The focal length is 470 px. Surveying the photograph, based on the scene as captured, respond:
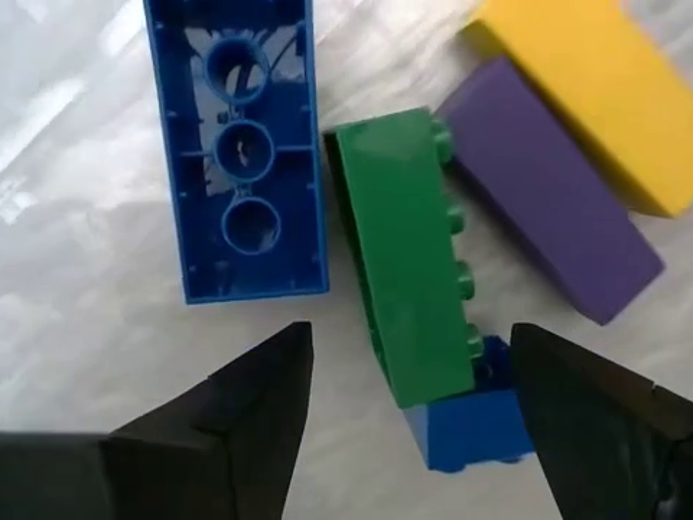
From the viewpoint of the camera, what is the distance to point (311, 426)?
5.55 inches

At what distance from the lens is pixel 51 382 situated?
0.127 meters

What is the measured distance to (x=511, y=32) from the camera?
0.106 metres

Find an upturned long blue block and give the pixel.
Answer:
(236, 145)

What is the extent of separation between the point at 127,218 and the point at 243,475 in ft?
0.254

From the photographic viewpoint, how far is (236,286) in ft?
0.346

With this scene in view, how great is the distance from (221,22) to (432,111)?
5.5cm

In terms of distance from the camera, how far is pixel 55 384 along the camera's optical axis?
0.417ft

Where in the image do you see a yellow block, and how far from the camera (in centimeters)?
(611,94), 11.2 centimeters

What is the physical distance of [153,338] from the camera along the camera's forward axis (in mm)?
128

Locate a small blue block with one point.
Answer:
(475, 425)

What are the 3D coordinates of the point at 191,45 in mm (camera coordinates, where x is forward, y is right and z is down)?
(106, -35, -48)

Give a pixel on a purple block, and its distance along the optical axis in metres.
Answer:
(546, 202), 0.118 metres

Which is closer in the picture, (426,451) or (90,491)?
(90,491)

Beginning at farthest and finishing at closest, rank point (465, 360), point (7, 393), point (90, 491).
point (7, 393) > point (465, 360) > point (90, 491)

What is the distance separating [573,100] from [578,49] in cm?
1.1

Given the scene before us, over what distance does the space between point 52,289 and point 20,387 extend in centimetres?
3.0

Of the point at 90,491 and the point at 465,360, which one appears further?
the point at 465,360

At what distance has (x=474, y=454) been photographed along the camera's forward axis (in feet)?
0.375

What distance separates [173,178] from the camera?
3.79 inches

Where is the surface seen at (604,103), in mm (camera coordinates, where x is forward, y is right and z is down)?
(112, 63, -38)
